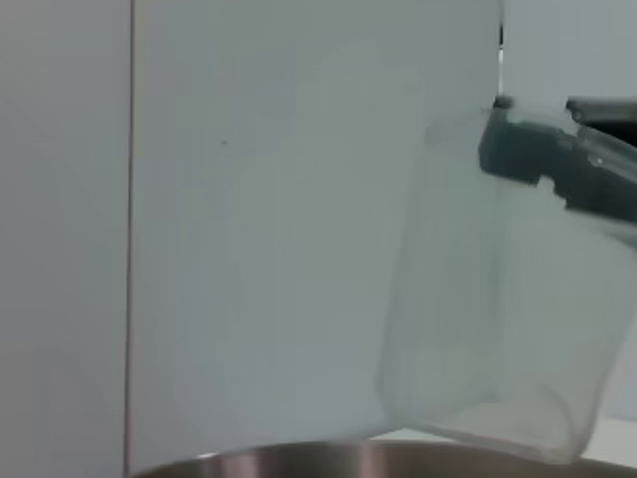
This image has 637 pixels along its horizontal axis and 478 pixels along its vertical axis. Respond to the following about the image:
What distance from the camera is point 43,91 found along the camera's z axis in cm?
59.0

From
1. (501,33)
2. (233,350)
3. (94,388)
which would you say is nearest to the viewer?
(94,388)

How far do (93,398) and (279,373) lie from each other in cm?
15.3

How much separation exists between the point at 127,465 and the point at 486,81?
1.447 feet

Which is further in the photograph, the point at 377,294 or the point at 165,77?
the point at 377,294

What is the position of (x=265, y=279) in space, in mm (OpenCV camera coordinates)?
(-33, 25, 736)

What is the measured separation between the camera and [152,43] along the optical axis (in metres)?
0.648

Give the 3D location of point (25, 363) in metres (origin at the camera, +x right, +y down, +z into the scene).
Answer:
(-0.149, 0.064, 0.596)

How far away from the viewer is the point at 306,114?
75.7cm

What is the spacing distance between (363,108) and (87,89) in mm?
246

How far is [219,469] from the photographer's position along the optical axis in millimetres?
403

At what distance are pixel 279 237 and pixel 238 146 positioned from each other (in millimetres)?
69

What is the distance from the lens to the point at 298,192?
75.7cm

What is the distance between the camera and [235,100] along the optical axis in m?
0.705

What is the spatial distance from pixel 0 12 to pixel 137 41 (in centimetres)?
9.2

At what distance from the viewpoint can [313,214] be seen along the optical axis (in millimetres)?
770

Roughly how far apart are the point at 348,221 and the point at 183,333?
16.7 cm

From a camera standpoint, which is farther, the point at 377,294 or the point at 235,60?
the point at 377,294

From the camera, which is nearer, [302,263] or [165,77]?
[165,77]

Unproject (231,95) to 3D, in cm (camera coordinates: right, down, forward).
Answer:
(-5.3, -8.7, 70.1)

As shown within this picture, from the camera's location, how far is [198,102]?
680 millimetres

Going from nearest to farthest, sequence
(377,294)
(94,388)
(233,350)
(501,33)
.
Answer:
(94,388)
(233,350)
(377,294)
(501,33)

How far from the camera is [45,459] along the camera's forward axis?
1.998 ft
